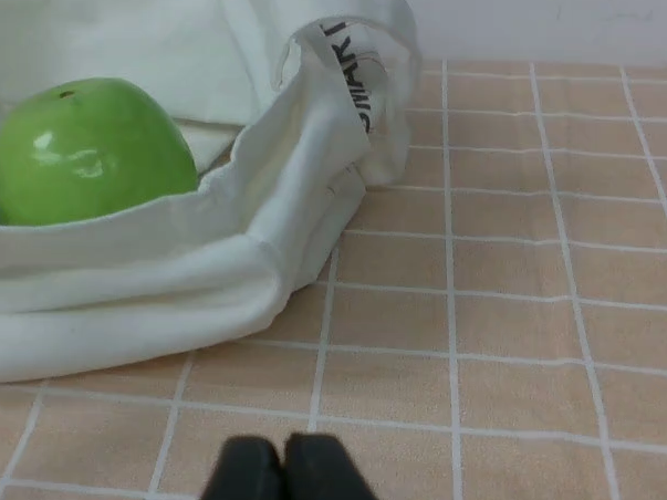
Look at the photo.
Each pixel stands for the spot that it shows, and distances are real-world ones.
* **est. distance the spot at pixel (606, 49) to the spot at pixel (154, 389):** 14 in
* **Euclidean the spot at pixel (309, 271)–the spot at pixel (271, 164):** 3 in
* **viewer distance to the spot at pixel (271, 164):** 13 in
* **the spot at pixel (25, 118) depth from viewpoint:** 15 in
* **additional distance the spot at pixel (486, 179) beyond the spot at pixel (309, 271):** 4 in
* **larger camera distance the spot at pixel (606, 49) or the spot at pixel (366, 38):** the spot at pixel (606, 49)
* **camera-to-spot at pixel (154, 389) distance:** 14 in
